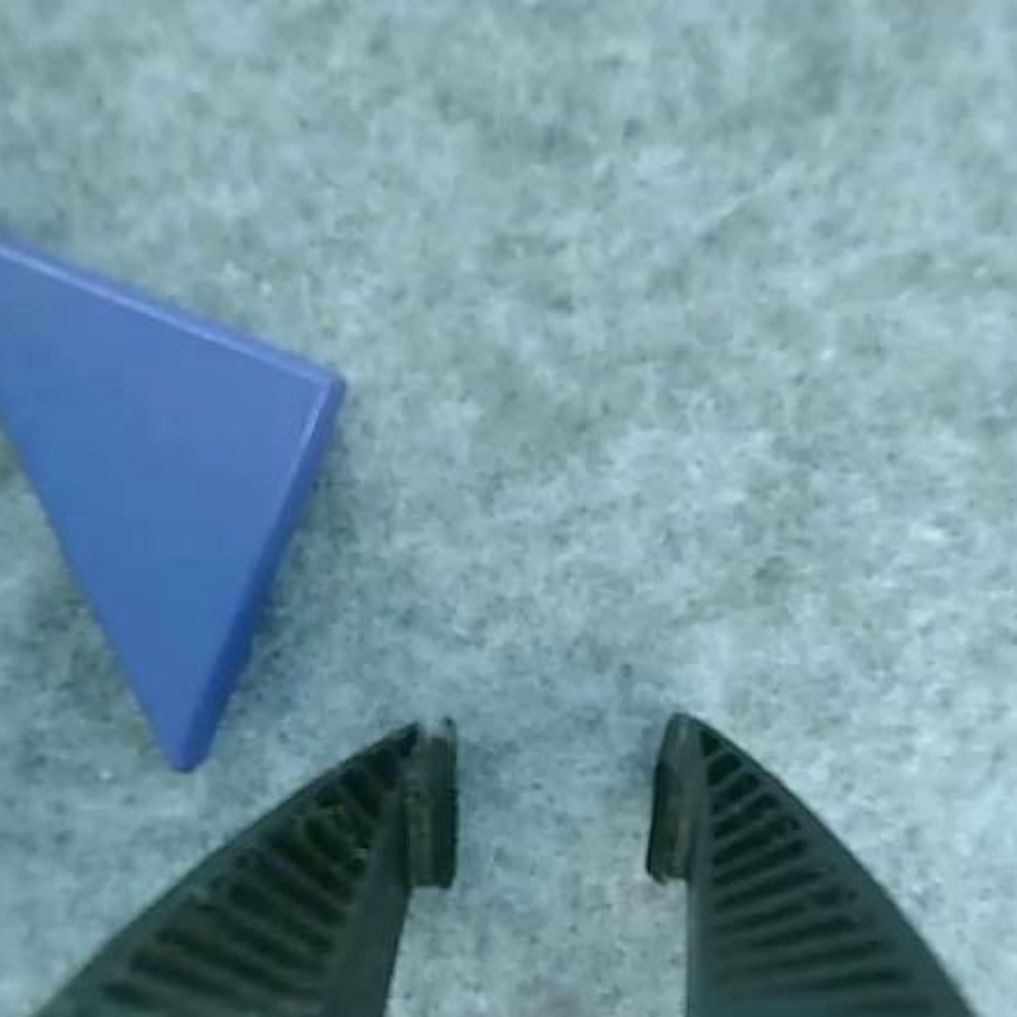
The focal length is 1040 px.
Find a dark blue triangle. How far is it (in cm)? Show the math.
Pixel: (167, 437)
Edges: (40, 494), (308, 365)
Apparent size = sqrt((308 - 40)^2 + (494 - 365)^2) = 297 px
Physical size ≈ 3.0 cm
Distance = focal length * physical size / apparent size = 1040 * 3.0 / 297 = 10.5 cm
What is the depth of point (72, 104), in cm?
11.2
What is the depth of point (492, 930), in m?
0.12
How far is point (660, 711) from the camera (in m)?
0.12
